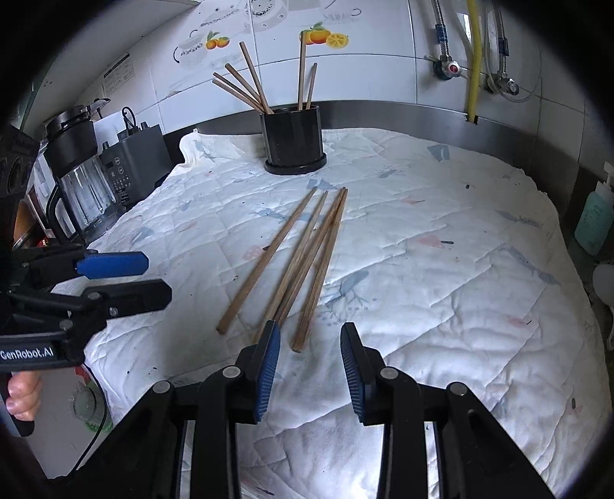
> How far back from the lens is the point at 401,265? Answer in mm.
About 192 mm.
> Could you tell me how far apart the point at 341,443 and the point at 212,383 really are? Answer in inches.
About 3.2 in.
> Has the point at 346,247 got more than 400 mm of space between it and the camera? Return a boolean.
False
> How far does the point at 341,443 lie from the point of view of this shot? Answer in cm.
About 10.1 cm.
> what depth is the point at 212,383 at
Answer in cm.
About 7.0 cm.
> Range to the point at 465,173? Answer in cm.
About 32.6 cm.
